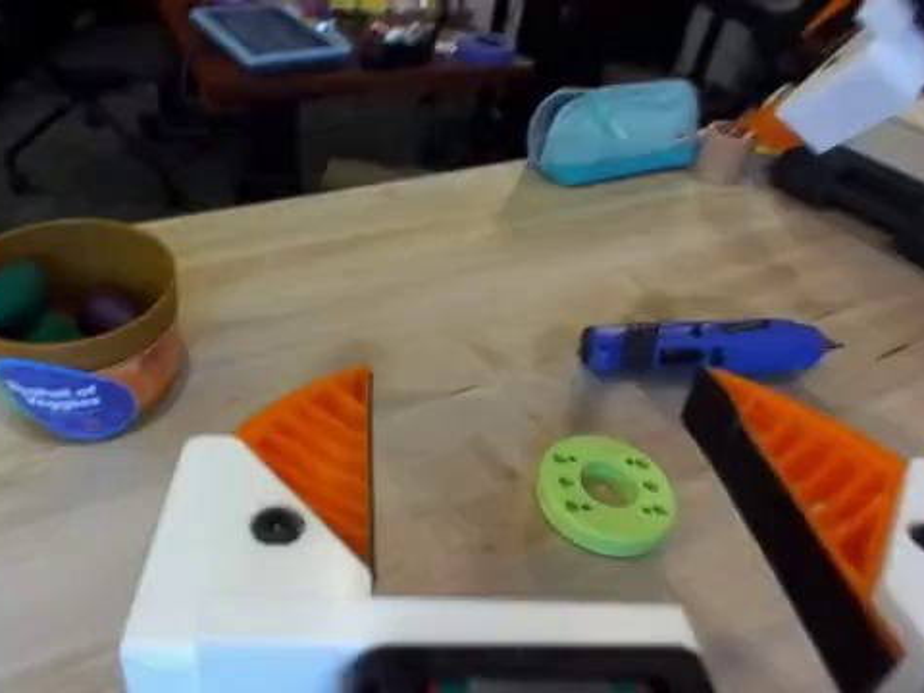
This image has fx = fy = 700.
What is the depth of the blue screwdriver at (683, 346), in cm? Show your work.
Real size ≈ 22.5 cm
Edge pixels: (580, 346), (838, 346)
Size in the image = 838 - 580 = 258 px
Distance from the camera = focal length · real size / size in the image = 700 · 22.5 / 258 = 61.0 cm
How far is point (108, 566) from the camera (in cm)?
41.2
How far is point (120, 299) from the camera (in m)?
0.516
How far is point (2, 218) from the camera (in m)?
2.199
